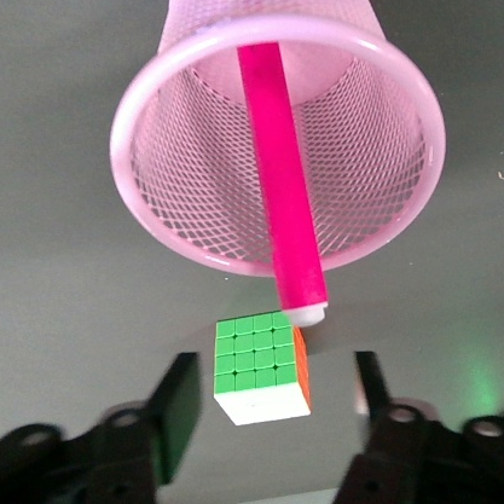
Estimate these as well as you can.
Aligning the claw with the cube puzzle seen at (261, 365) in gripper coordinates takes 2 centimeters to the left and 6 centimeters down.
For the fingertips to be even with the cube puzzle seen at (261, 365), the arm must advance 16 centimeters.
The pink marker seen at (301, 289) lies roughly 5 centimeters from the fingertips.
